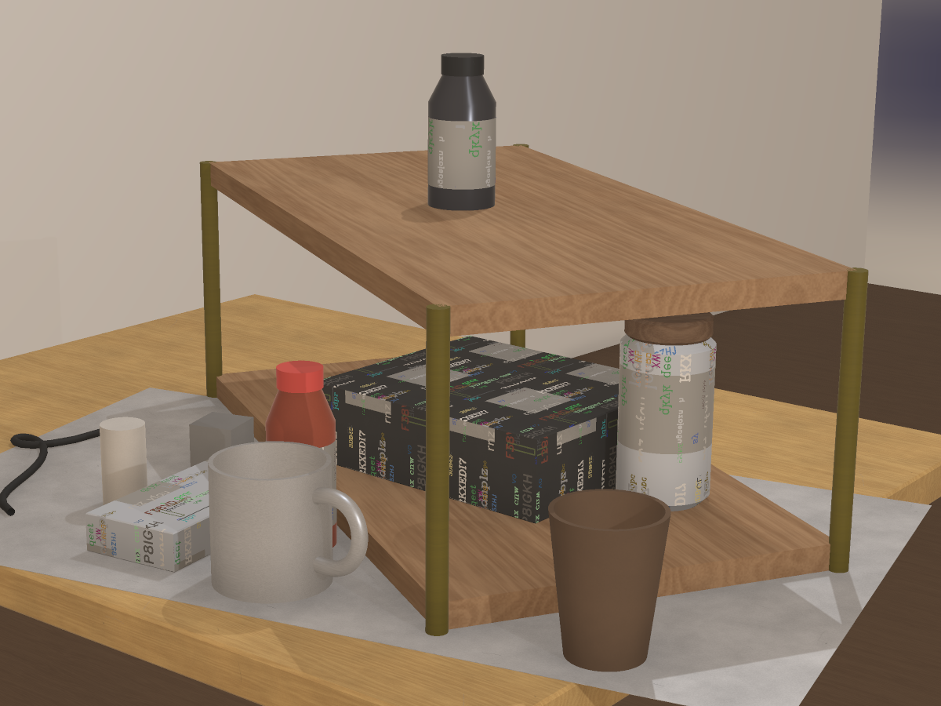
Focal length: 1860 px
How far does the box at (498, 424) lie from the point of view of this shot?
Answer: 4.0 feet.
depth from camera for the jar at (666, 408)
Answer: 3.9 feet.
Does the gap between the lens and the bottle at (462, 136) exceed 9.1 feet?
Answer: No.
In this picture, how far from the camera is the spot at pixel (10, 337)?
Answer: 12.1 feet.
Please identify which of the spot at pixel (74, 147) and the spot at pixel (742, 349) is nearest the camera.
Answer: The spot at pixel (74, 147).
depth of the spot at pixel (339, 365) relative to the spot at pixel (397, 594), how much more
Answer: 1.4 feet.
